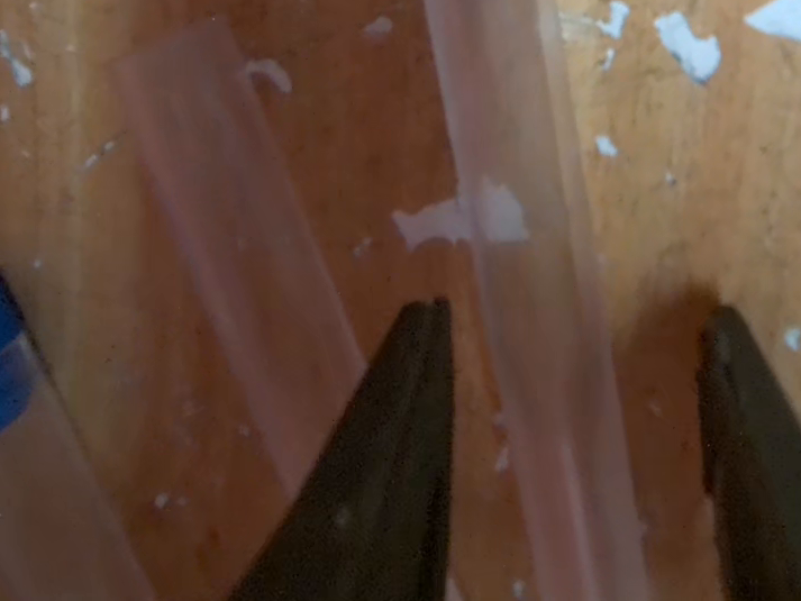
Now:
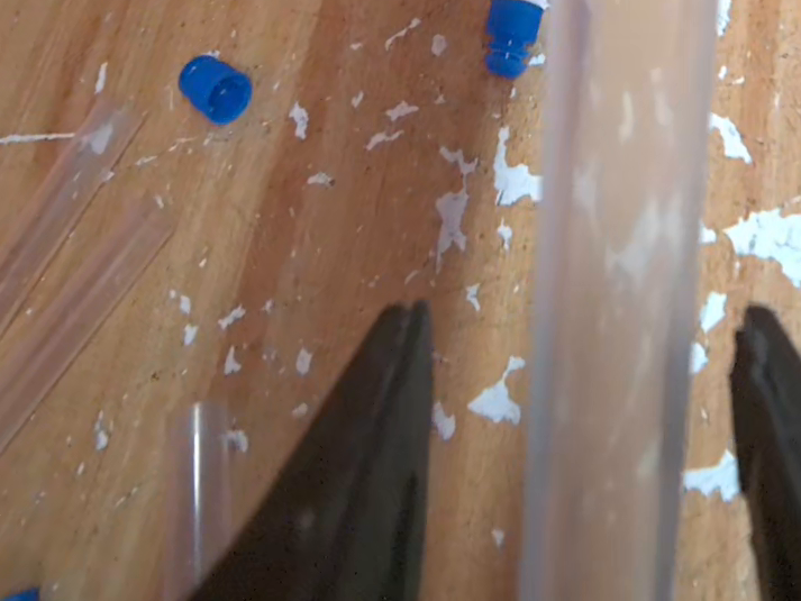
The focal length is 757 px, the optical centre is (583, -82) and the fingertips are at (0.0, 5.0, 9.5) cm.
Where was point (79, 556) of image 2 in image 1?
[57, 229]
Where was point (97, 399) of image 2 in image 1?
out of view
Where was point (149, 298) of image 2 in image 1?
out of view
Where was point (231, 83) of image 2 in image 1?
out of view
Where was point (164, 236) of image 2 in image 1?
out of view
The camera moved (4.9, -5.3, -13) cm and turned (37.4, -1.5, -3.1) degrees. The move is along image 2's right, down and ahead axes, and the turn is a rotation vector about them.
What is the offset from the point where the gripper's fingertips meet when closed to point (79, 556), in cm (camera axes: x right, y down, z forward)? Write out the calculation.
In image 1: (57, 229)
Lens distortion: small
Corrected for the turn = (57, 229) rotated by (-37.4, 1.5, 3.1) degrees = (-354, 1111)
Shift in y = 1111 - 556 = 555 px
Pixels from centre = 1111 - (-82) = 1193 px
Depth = (focal length * move down - pixels from centre * move ahead) / shift = (757 * (-5.3) - 1193 * (-13)) / 555 = (-4012.1 - (-15509)) / 555 = 11496.9 / 555 = 20.7 cm
Right of the camera: about -13.9 cm
Down from the camera: about 16.4 cm
Offset = (right, down, depth) - fingertips = (-13.9, 16.4, 20.7) - (0.0, 5.0, 9.5) = (-13.9, 11.4, 11.2) cm
If I closed now, would that point be between the fingertips? no
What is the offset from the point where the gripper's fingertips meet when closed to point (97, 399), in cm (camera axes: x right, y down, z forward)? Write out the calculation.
In image 1: out of view, so can't triangulate
Depth by eye: about 21.8 cm
Right of the camera: about -14.1 cm
Down from the camera: about 13.0 cm
Offset = (right, down, depth) - fingertips = (-14.1, 13.0, 21.8) - (0.0, 5.0, 9.5) = (-14.1, 8.0, 12.3) cm
If I closed now, would that point be between the fingertips? no
